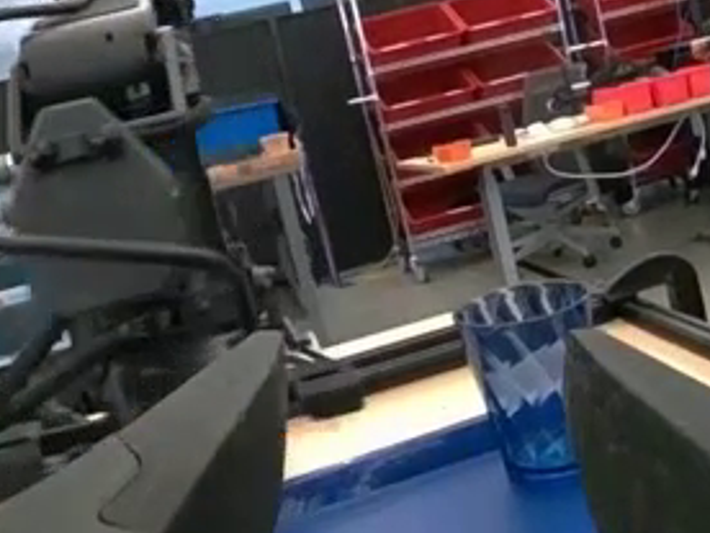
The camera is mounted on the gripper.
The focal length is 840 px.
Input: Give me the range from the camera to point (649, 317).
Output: Point (649, 317) has a depth from the camera of 75.4 cm.
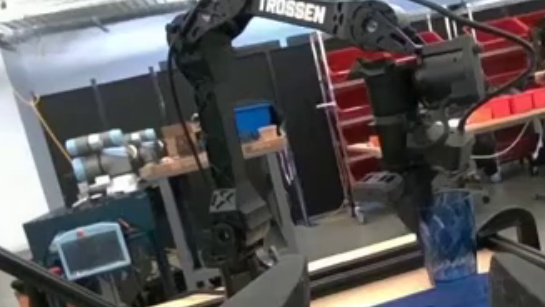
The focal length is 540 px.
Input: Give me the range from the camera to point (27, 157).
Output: Point (27, 157) has a depth from the camera of 479.7 cm.
